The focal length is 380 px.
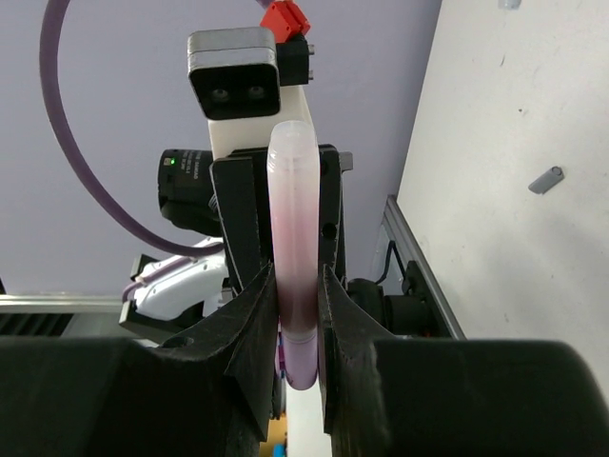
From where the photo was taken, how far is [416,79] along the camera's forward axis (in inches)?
26.57

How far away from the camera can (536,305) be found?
350 mm

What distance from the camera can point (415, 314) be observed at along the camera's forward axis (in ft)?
1.851

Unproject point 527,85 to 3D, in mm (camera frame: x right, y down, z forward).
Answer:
(216, -141, 370)

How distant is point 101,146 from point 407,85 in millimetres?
578

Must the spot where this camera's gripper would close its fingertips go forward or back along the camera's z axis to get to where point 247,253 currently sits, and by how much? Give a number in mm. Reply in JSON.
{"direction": "forward", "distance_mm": 41}

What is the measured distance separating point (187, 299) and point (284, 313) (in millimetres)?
330

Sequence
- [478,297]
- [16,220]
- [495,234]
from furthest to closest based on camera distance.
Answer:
[16,220] > [478,297] > [495,234]

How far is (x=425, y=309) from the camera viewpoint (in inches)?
22.40

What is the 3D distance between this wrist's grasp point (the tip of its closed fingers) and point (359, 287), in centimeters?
42.2

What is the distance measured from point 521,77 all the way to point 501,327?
0.262 m

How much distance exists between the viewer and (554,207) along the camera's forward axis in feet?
1.085

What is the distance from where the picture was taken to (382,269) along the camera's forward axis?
842 mm

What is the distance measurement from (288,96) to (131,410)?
0.630 feet

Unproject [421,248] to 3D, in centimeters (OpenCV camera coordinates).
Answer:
(18.7, 3.8, 63.9)

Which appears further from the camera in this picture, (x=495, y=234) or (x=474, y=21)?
(x=474, y=21)

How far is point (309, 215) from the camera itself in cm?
11.8

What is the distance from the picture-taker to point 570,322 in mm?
309

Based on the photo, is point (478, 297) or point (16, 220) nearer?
point (478, 297)

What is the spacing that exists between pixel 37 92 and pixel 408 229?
0.690 metres

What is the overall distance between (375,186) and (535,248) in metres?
0.459

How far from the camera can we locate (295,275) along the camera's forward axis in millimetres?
129

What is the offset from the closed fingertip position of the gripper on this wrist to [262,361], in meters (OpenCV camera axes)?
(-0.006, 0.014, -0.061)

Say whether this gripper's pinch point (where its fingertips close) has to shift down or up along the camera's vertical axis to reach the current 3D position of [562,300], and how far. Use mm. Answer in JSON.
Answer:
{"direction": "down", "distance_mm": 45}

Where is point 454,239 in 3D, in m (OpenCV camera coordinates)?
(0.198, 0.018, 0.518)

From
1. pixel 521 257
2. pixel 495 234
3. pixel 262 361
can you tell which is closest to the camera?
pixel 262 361

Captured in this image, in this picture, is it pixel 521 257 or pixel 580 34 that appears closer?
pixel 580 34
